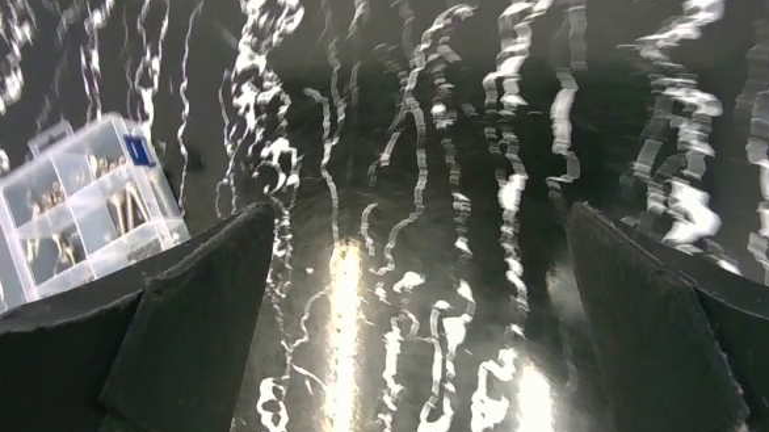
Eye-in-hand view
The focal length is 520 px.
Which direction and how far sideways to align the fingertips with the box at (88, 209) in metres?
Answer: Left 0.292 m.
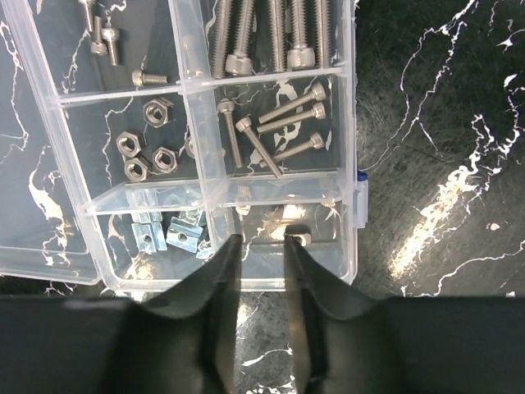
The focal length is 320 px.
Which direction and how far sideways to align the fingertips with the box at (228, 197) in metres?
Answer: Left 0.017 m.
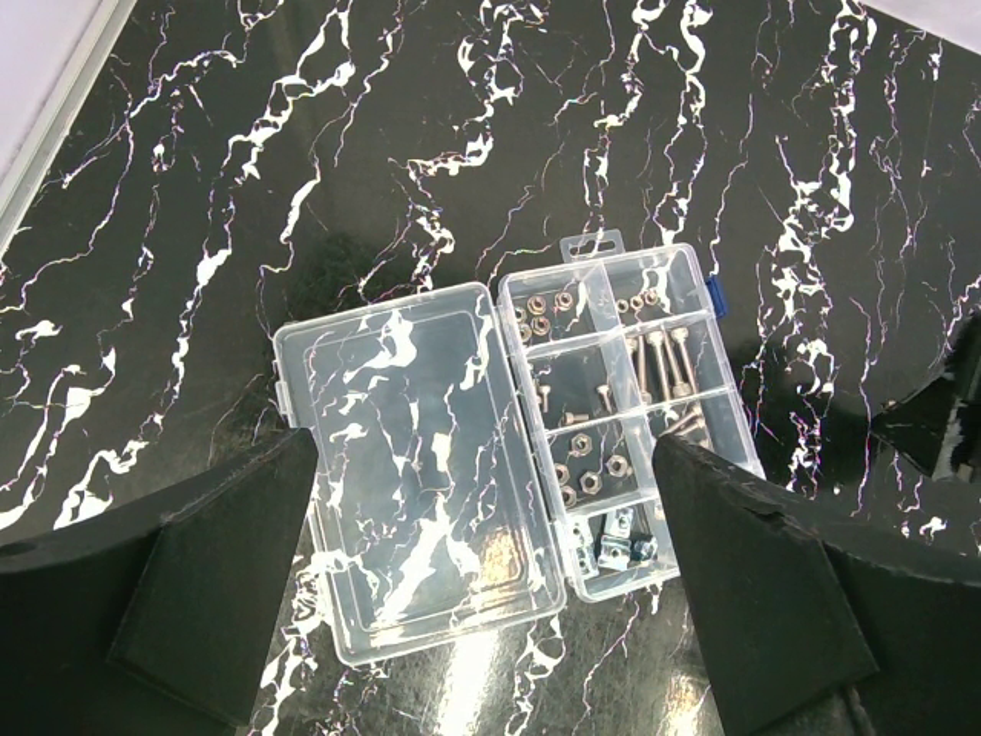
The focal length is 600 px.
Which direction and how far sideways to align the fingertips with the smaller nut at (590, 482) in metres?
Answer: Right 0.065 m.
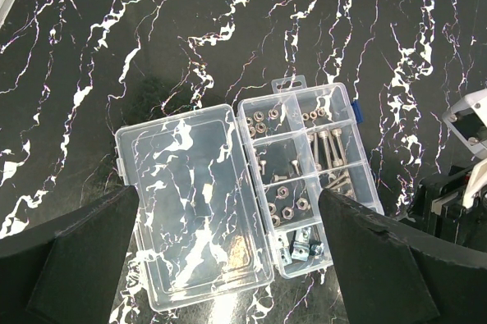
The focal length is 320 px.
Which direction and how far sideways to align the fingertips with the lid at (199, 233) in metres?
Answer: Left 0.036 m.
